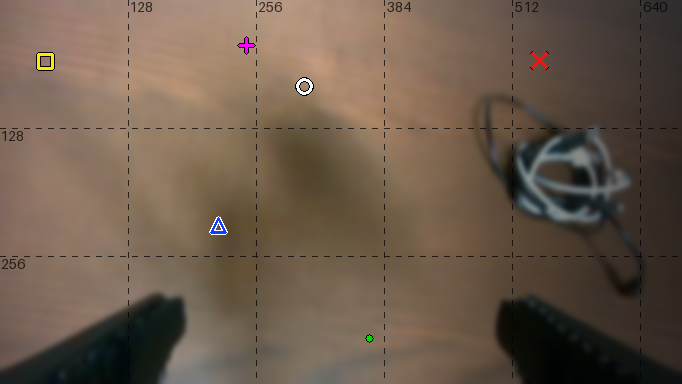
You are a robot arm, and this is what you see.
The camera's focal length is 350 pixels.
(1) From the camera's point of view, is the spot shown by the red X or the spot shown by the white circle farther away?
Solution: spot shown by the red X
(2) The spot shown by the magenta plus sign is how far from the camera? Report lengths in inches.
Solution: 11.9
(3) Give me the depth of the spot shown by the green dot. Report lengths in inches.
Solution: 9.8
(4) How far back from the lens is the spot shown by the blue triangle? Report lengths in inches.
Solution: 9.9
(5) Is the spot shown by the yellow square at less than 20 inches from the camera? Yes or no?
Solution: Yes
